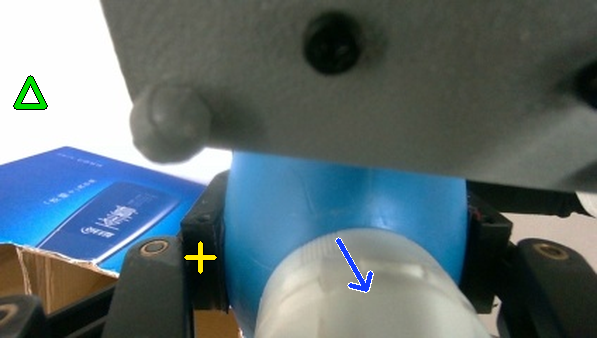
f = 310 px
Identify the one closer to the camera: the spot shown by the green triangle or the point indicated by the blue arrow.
the point indicated by the blue arrow
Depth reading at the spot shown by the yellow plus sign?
~75mm
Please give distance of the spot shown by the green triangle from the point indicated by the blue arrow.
~411mm
